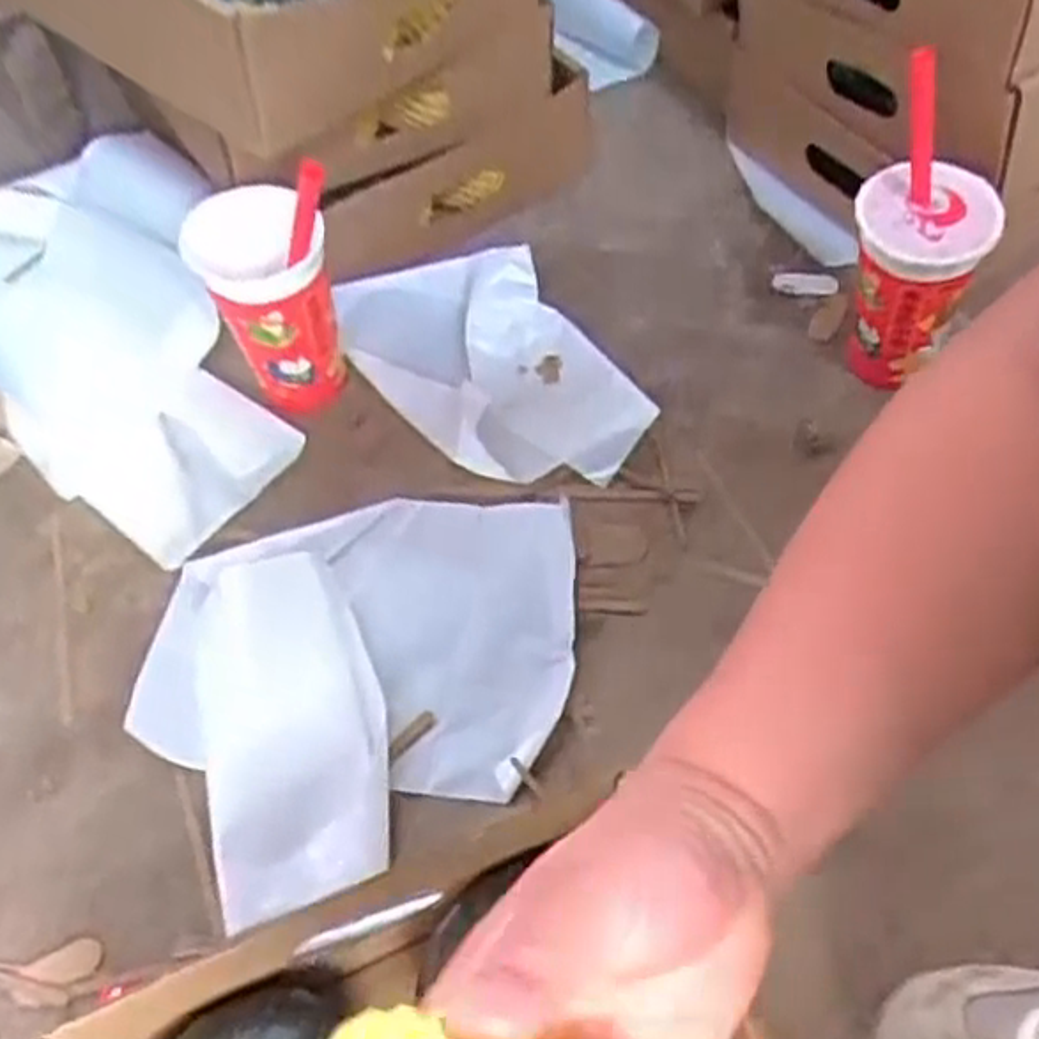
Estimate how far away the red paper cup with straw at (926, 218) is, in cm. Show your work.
Opposite edges: (928, 47), (879, 388)
Real span: about 21.7 cm
Span in pixels = sqrt((928 - 879)^2 + (388 - 47)^2) = 345 px
Focal length: about 1130 px
Depth = focal length * real span / span in pixels = 1130 * 21.7 / 345 = 71.1 cm
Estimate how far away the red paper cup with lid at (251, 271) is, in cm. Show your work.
Opposite edges: (261, 183), (287, 414)
Real span: about 15.1 cm
Span in pixels = sqrt((287 - 261)^2 + (414 - 183)^2) = 232 px
Depth = focal length * real span / span in pixels = 1130 * 15.1 / 232 = 73.5 cm
